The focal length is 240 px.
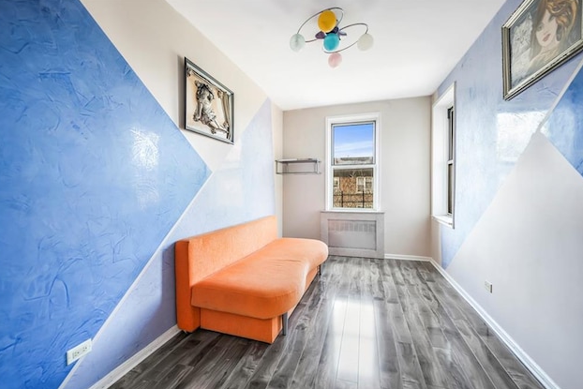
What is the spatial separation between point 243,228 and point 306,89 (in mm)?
2202

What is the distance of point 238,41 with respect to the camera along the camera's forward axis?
7.58 feet

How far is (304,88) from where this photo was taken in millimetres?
3402

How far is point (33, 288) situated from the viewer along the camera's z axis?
3.56 ft

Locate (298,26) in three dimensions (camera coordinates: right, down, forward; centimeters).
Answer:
(6, -148, 209)

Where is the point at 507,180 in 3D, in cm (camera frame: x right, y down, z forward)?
(167, -11, 184)

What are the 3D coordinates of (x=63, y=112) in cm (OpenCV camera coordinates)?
(-116, -41, 119)

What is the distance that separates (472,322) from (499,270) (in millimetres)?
514

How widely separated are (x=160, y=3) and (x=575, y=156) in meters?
2.78

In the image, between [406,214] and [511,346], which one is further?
[406,214]

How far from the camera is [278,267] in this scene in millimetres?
2183

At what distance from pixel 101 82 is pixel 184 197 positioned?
36.5 inches

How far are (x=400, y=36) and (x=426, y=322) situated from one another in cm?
261

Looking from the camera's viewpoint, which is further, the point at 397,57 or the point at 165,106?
the point at 397,57

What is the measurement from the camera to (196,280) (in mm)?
1859

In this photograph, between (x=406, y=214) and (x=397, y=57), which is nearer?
(x=397, y=57)

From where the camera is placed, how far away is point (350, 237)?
13.2ft

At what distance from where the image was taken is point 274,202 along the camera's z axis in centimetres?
396

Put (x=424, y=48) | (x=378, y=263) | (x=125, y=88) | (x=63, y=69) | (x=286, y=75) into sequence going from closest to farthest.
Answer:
(x=63, y=69)
(x=125, y=88)
(x=424, y=48)
(x=286, y=75)
(x=378, y=263)

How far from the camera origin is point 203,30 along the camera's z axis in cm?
214

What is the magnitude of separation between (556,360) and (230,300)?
199cm

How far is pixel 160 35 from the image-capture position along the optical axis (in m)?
1.76

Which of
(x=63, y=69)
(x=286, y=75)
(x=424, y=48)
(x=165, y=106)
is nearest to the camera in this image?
(x=63, y=69)
